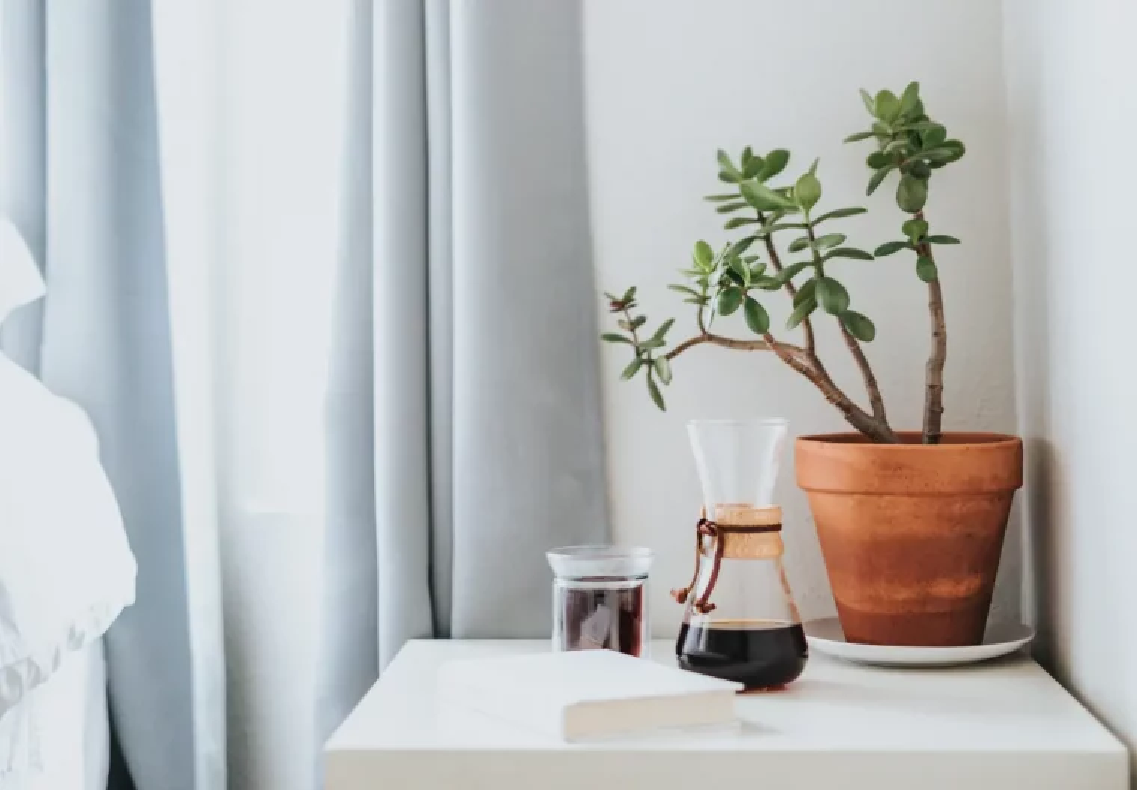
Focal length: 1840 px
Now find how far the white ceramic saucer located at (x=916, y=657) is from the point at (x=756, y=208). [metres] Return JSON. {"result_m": 0.39}
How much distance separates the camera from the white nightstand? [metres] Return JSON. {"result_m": 1.31}
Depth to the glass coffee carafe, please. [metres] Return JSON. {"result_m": 1.43}
